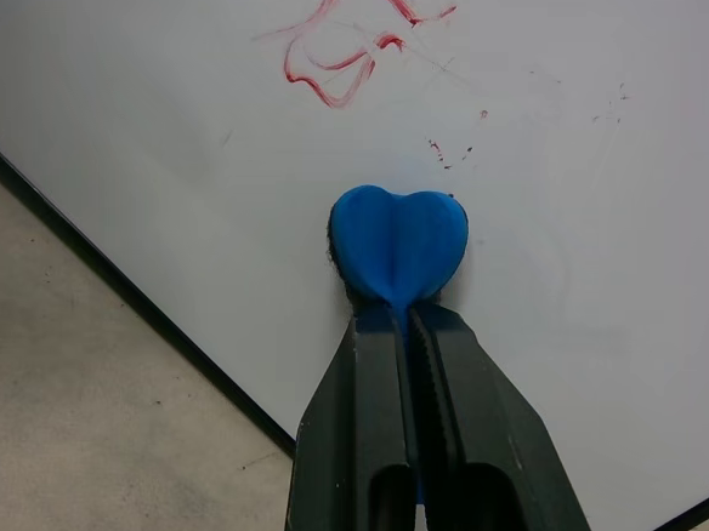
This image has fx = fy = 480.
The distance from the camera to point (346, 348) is 8 cm.
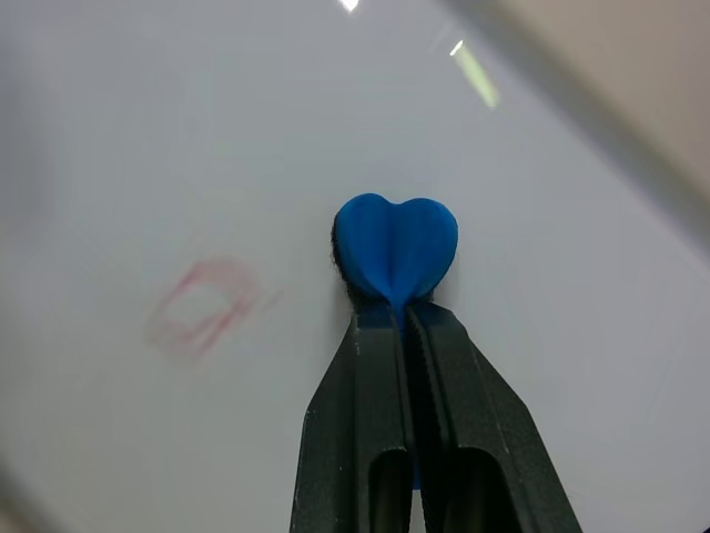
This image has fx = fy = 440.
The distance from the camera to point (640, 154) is 11 cm.
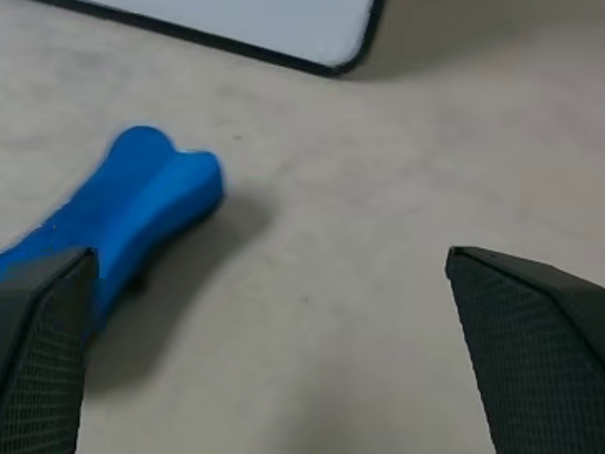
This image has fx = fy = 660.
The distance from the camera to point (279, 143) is 20 cm.
